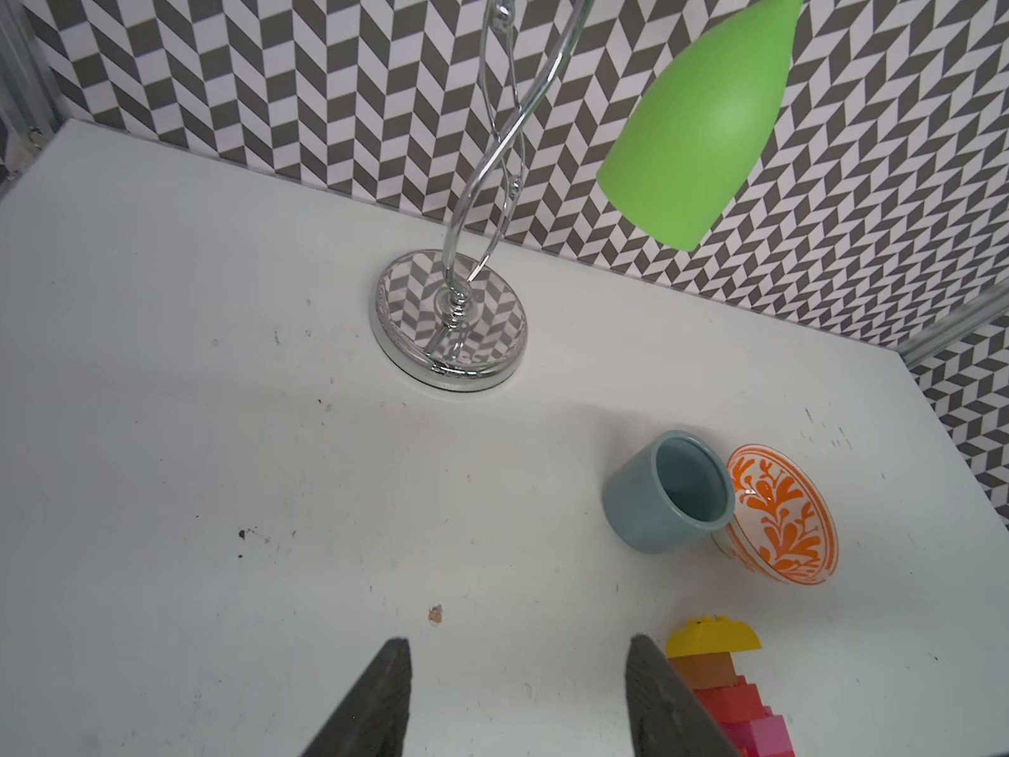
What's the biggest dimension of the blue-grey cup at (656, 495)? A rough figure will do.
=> 10 cm.
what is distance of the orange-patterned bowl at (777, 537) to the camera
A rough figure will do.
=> 39 cm.
